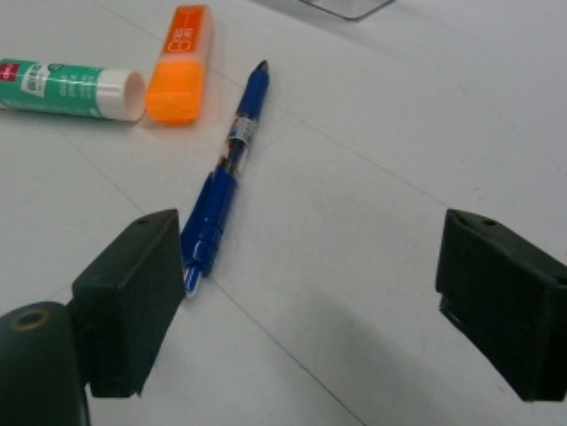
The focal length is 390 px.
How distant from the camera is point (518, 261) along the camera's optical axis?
7.3 centimetres

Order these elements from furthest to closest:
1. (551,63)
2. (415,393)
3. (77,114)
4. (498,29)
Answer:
(498,29) → (551,63) → (77,114) → (415,393)

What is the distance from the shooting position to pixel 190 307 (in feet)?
0.458

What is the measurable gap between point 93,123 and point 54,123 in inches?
0.83

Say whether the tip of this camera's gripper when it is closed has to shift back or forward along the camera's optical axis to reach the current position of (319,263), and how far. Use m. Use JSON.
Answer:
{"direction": "forward", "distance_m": 0.039}

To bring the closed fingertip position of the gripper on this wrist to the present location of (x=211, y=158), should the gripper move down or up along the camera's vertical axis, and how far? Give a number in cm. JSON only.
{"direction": "up", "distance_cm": 3.2}

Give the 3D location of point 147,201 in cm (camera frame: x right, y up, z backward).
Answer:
(-6.0, 0.5, -16.9)

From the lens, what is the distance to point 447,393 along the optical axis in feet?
0.405

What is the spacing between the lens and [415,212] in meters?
0.167

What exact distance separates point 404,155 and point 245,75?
4.17 inches

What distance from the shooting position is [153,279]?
79 mm

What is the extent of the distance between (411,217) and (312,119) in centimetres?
7.5

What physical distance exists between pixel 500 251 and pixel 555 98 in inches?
7.50

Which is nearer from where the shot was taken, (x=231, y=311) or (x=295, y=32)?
(x=231, y=311)

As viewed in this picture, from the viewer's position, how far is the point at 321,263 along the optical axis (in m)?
0.151

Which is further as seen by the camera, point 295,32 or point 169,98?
point 295,32

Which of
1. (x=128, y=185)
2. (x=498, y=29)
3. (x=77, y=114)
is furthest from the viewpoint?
(x=498, y=29)

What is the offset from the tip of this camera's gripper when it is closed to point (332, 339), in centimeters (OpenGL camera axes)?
(1.0, -3.7, -2.1)

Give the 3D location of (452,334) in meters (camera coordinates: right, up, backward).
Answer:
(0.059, -0.042, -0.135)

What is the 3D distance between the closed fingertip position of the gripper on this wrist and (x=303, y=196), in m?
0.060

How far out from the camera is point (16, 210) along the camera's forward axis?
0.166 metres

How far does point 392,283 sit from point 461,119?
0.109m

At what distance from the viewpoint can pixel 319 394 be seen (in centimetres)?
12.3

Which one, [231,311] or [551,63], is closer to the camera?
[231,311]

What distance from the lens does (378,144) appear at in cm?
19.2

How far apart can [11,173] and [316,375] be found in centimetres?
16.6

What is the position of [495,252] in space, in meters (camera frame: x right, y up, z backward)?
(0.043, -0.008, -0.079)
